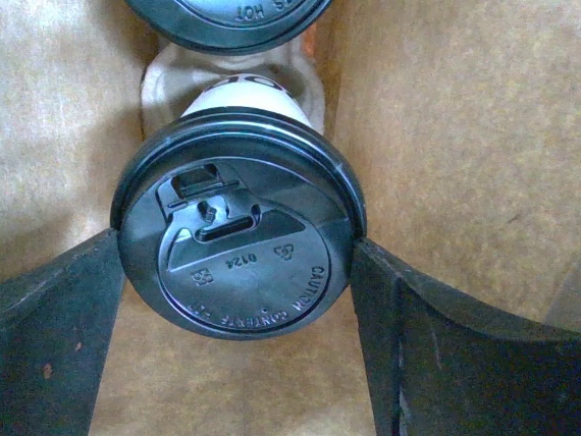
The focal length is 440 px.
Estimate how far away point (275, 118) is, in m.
0.132
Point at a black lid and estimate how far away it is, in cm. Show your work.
Pixel: (238, 212)
Opposite edges: (120, 182), (349, 263)
Size in pixels = sqrt((349 - 120)**2 + (263 - 182)**2) = 243 px
Actual size ~ 7.6 cm
Depth = focal length * actual size / size in pixels = 440 * 7.6 / 243 = 13.8 cm
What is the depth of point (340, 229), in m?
0.132
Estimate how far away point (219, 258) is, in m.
0.139
